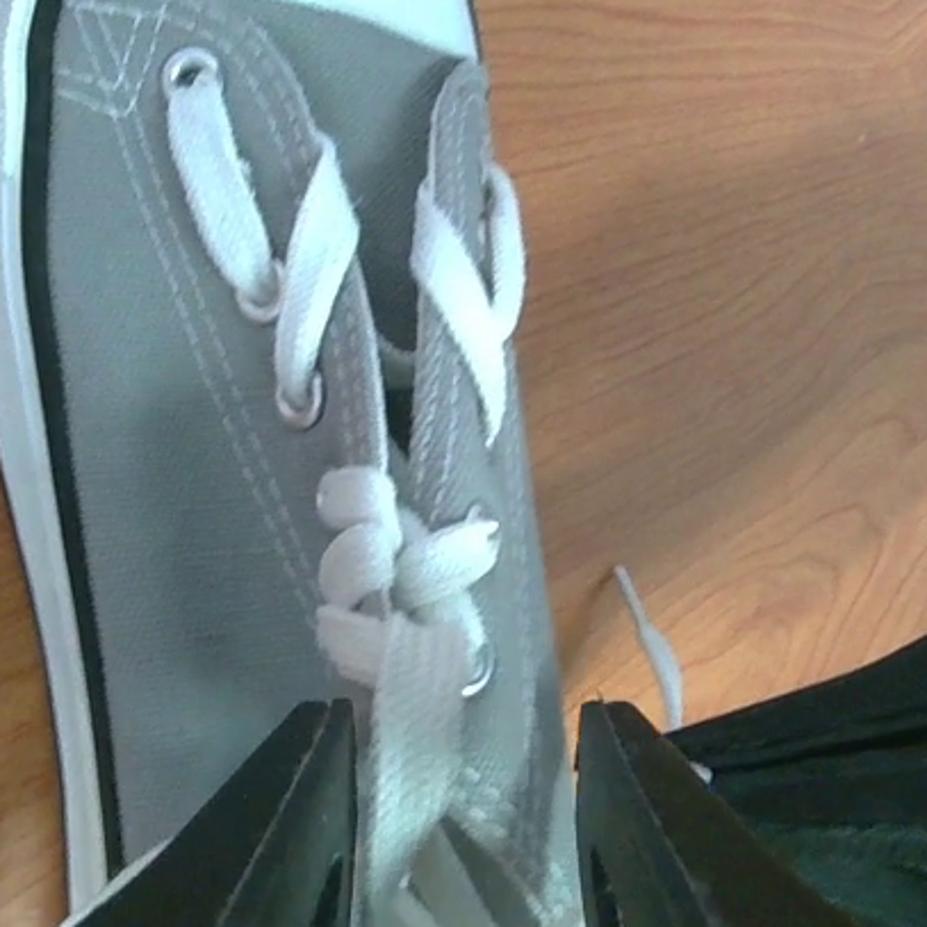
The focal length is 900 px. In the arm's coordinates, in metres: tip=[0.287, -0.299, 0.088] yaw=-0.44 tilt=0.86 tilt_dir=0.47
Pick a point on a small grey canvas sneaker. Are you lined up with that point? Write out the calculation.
Small grey canvas sneaker: at (235, 203)
Going straight down, the gripper lands at: (433, 749)
Offset right in the image ≈ -0.018 m
Offset up in the image ≈ 0.072 m
Image right, in the arm's axes = (cos(yaw), sin(yaw)) = (cos(-0.44), sin(-0.44)) = (0.905, -0.426)
Image up, in the arm's axes = (-sin(yaw), cos(yaw)) = (0.426, 0.905)
Move = offset right × image right + offset up × image up = -0.018 × (0.905, -0.426) + 0.072 × (0.426, 0.905) = (0.014, 0.073) m
New position = tip + move = (0.287, -0.299) + (0.014, 0.073) = (0.301, -0.226) m
Length of the move = √(0.014² + 0.073²) = 0.074 m
Lined up (within 0.02 m)? 0.074 ≥ 0.02, so no
